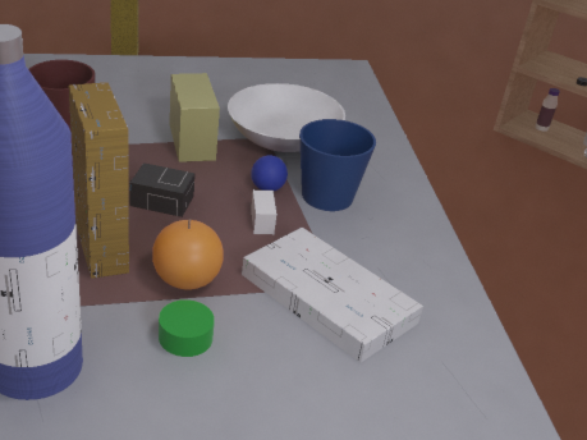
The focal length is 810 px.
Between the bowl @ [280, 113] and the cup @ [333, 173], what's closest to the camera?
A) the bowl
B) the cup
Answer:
B
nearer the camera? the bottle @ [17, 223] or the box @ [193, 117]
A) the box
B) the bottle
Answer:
B
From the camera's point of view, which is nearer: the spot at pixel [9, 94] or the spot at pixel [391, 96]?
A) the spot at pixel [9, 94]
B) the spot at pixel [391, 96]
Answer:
A
